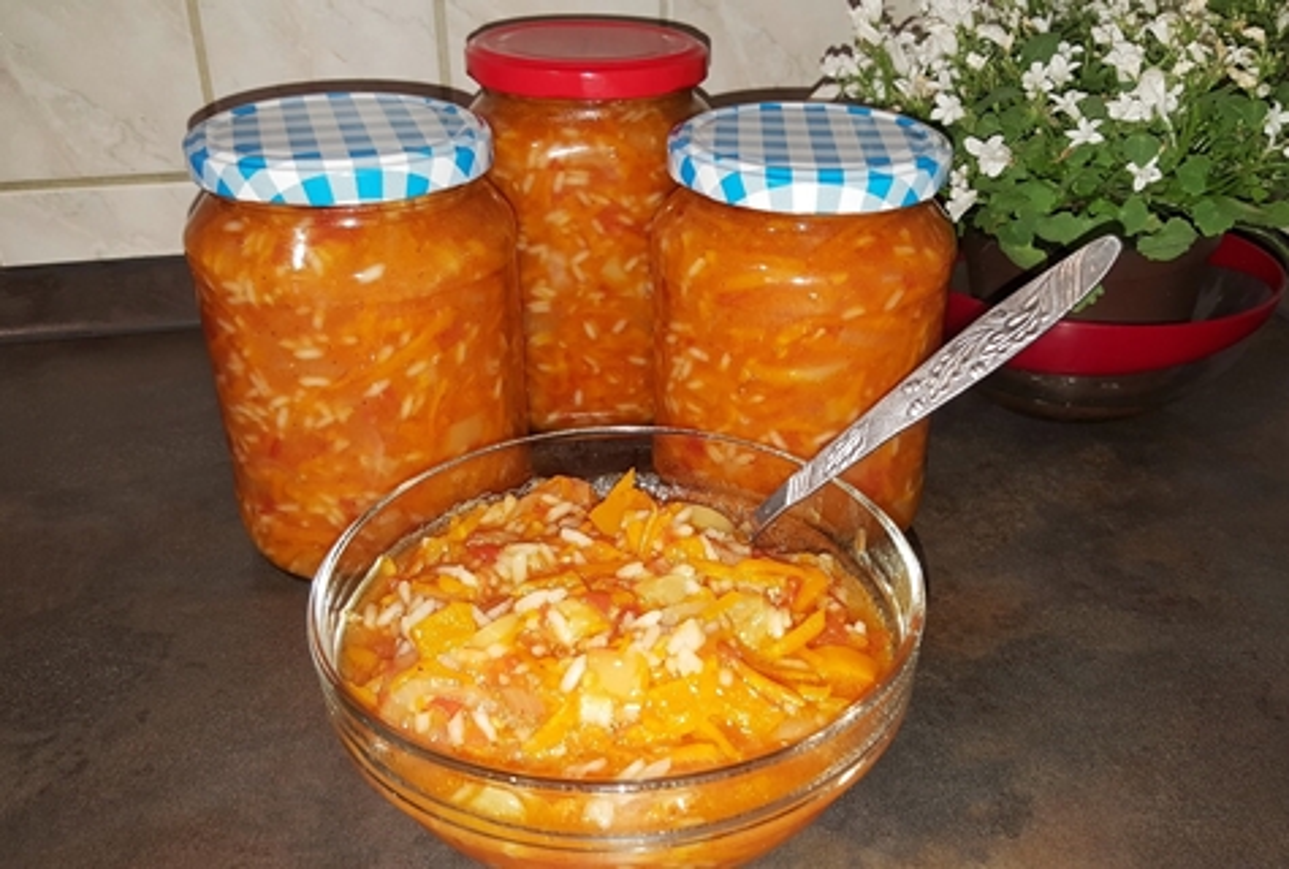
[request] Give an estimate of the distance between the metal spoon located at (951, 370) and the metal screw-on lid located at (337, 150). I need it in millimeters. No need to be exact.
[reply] 174
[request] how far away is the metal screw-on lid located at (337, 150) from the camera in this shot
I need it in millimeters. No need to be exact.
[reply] 517
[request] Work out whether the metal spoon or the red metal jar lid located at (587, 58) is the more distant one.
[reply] red metal jar lid
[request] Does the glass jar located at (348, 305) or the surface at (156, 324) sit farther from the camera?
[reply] surface at (156, 324)
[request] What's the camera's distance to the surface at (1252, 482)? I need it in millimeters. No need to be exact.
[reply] 626
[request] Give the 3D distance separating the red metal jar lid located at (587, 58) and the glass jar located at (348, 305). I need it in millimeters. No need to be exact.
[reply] 114
